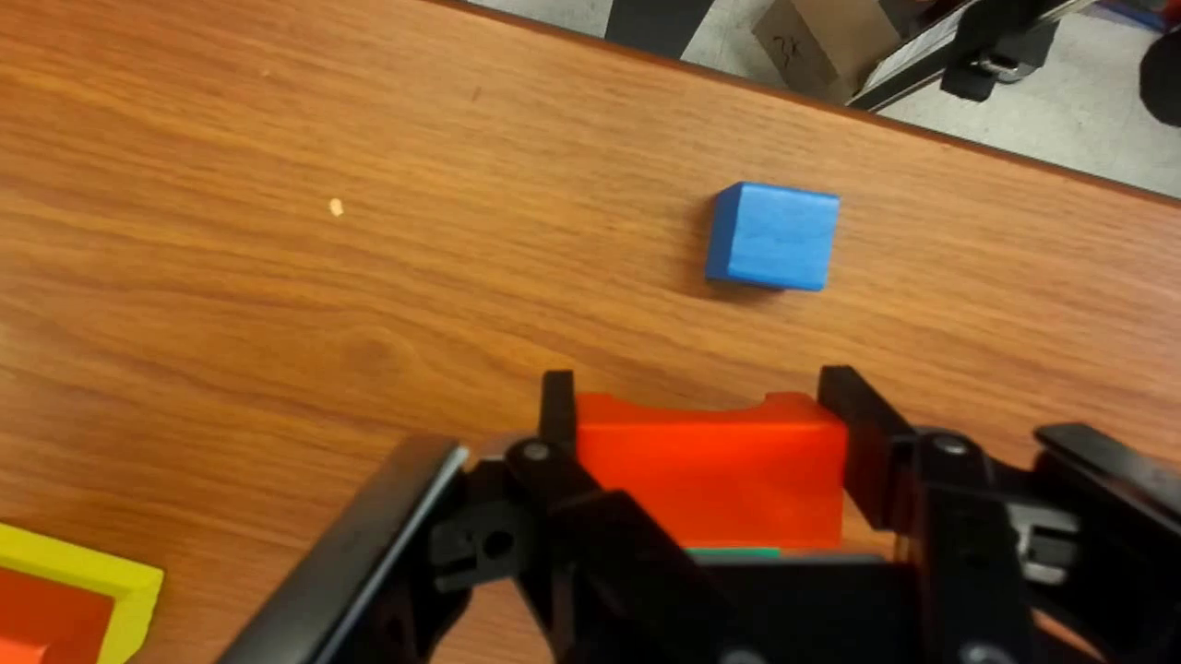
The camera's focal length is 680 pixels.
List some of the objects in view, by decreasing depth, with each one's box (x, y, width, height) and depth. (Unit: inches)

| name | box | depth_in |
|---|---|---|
| blue cube | [706, 183, 133, 107] | 8.3 |
| orange block | [576, 393, 271, 157] | 5.9 |

